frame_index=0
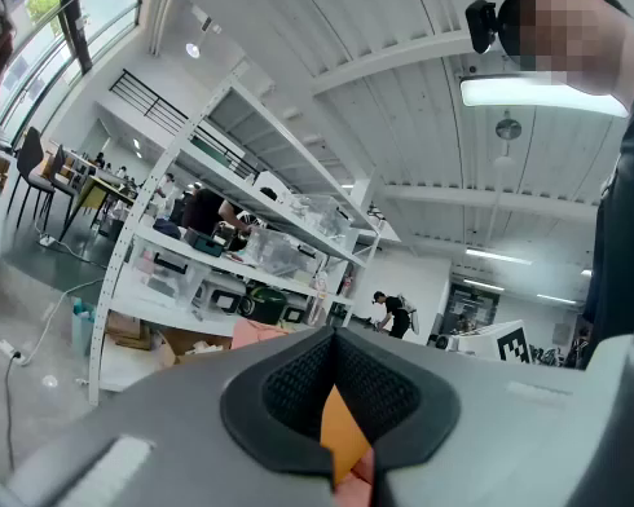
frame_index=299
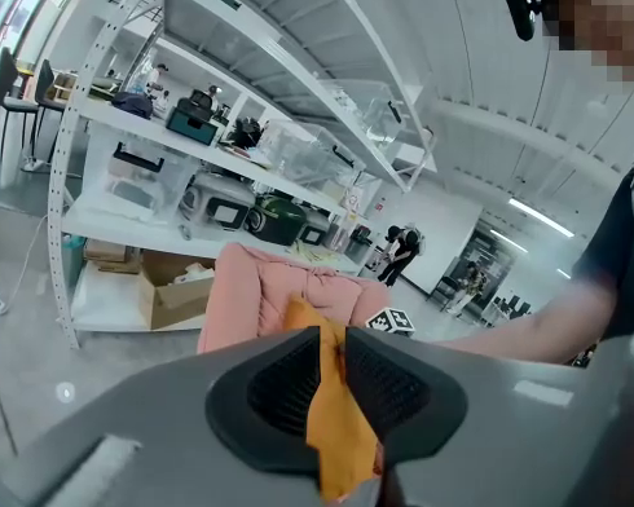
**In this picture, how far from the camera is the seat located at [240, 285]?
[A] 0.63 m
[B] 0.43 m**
B

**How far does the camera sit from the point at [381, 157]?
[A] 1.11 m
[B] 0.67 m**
A

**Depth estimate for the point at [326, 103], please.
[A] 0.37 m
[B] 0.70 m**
B

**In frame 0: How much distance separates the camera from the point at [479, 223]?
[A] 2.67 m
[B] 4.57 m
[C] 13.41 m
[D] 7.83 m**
A

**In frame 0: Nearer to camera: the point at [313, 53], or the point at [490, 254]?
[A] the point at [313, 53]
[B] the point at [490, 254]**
A

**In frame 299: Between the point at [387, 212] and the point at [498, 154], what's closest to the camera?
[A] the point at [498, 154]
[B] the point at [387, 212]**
B

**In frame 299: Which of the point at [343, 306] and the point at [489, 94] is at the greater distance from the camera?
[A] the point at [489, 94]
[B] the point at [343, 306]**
A

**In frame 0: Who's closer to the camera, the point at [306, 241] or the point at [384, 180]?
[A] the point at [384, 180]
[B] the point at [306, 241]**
B

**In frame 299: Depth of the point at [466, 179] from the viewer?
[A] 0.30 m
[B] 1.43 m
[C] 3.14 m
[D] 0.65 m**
C

